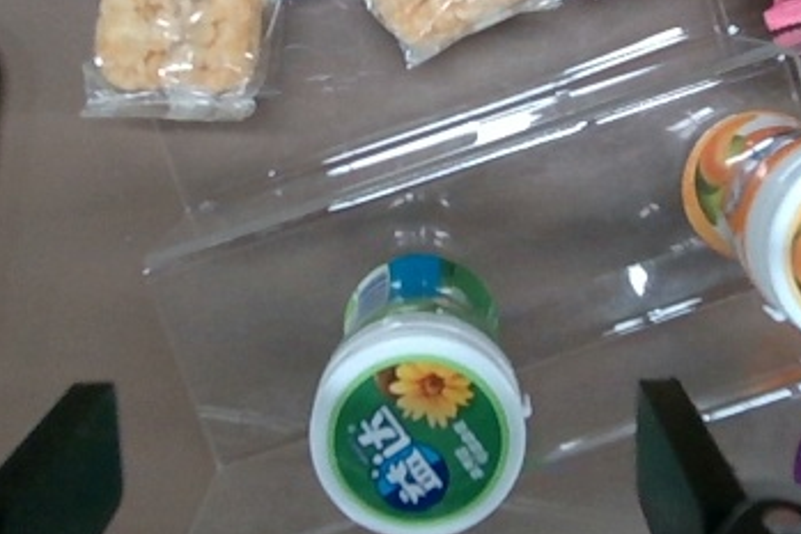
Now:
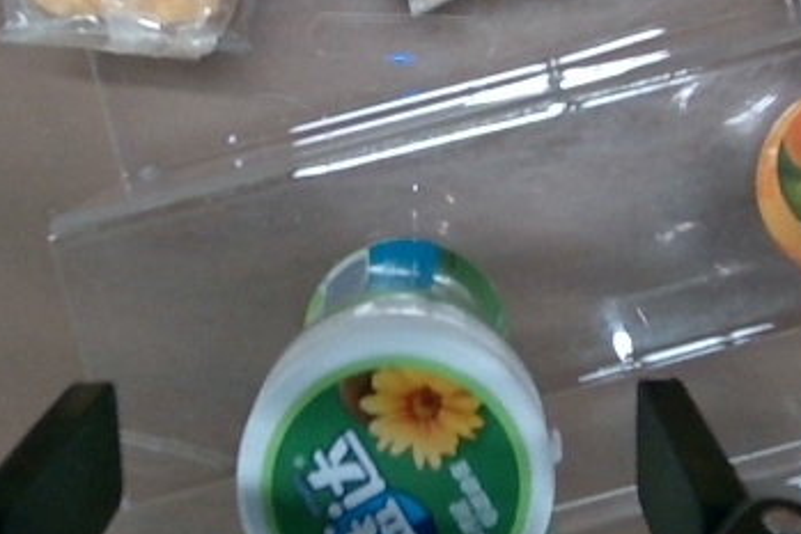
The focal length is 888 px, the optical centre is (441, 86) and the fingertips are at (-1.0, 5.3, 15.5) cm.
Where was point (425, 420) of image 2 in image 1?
[434, 395]
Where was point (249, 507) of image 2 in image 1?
[319, 461]
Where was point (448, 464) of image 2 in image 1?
[452, 423]
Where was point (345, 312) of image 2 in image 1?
[375, 323]
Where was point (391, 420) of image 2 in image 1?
[411, 397]
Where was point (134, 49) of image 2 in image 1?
[190, 115]
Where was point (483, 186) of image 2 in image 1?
[476, 203]
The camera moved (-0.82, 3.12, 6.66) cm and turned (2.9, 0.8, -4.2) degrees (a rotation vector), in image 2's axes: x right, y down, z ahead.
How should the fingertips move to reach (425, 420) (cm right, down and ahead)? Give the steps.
Match in image 1: (434, 395)
Lens distortion: small
Without the rotation = (434, 395) rotated by (-2.9, -0.8, 4.2) degrees = (397, 445)
Disparity in x = 397 - 425 = -28 px
Pixels from centre = 397 - 441 = -44 px
Depth = (focal length * move right - pixels from centre * move ahead) / disparity = (888 * (-0.82) - (-44) * 6.66) / (-28) = (-728.16 - (-293.04)) / (-28) = -435.12 / (-28) = 15.5 cm
Right of the camera = (x - centre x) * depth / focal length = (425 - 441) * 15.5 / 888 = -0.3 cm
Down from the camera = (y - centre y) * depth / focal length = (420 - 86) * 15.5 / 888 = 5.8 cm
Offset = (right, down, depth) - fingertips = (-0.3, 5.8, 15.5) - (-1.0, 5.3, 15.5) = (0.7, 0.5, 0.0) cm
Between the fingers? yes
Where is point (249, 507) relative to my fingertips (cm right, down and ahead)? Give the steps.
Match in image 1: (319, 461)
Lens distortion: small
Without the rotation = (319, 461) rotated by (-2.9, -0.8, 4.2) degrees = (274, 505)
Disparity in x = 274 - 249 = 25 px
Pixels from centre = 274 - 441 = -167 px
Depth = (focal length * move right - pixels from centre * move ahead) / disparity = (888 * (-0.82) - (-167) * 6.66) / 25 = (-728.16 - (-1112.22)) / 25 = 384.06 / 25 = 15.4 cm
Right of the camera ≈ -3.4 cm
Down from the camera ≈ 7.4 cm
Offset = (right, down, depth) - fingertips = (-3.4, 7.4, 15.4) - (-1.0, 5.3, 15.5) = (-2.4, 2.1, -0.1) cm
Between the fingers? no
